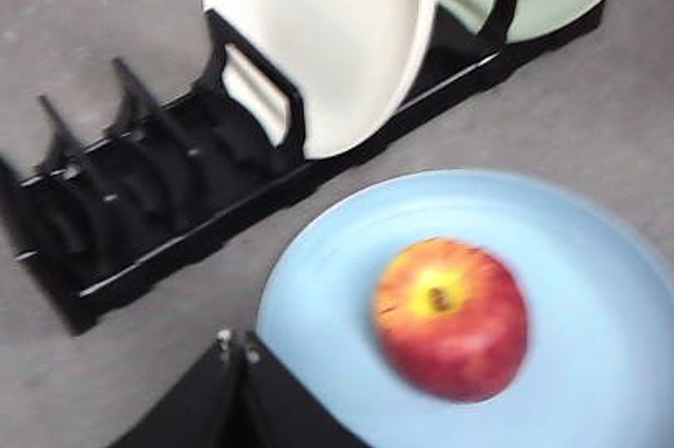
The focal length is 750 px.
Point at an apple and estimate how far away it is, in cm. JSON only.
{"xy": [449, 304], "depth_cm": 35.6}
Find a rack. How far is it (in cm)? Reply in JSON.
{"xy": [113, 213], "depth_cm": 45.9}
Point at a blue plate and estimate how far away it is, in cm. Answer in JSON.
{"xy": [600, 418], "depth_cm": 34.7}
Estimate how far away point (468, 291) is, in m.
0.357
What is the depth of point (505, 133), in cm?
46.9
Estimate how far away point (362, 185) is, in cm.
46.6
